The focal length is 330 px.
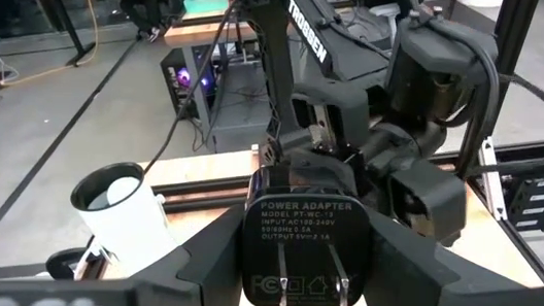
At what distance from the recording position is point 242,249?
3.46 inches

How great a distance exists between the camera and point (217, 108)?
2154mm

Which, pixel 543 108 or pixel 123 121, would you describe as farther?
pixel 123 121

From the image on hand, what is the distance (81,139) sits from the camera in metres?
2.596

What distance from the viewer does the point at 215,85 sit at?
2417 mm

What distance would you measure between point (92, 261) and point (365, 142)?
1.841ft

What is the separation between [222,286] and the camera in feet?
0.242

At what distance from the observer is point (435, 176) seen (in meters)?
0.247

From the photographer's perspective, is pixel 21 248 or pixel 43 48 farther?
pixel 43 48

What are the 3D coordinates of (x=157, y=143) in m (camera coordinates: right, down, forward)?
(-0.844, -0.067, 2.452)

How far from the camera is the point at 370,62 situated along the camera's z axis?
36.4 centimetres

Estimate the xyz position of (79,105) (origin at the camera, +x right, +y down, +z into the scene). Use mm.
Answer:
(-1781, -438, 3082)

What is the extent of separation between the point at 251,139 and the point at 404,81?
70.87 inches

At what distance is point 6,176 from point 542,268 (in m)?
2.893

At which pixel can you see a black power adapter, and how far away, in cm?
(299, 250), 8.4 cm

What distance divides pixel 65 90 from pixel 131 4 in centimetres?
130.9

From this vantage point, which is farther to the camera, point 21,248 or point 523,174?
point 21,248

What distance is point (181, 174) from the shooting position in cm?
78.3
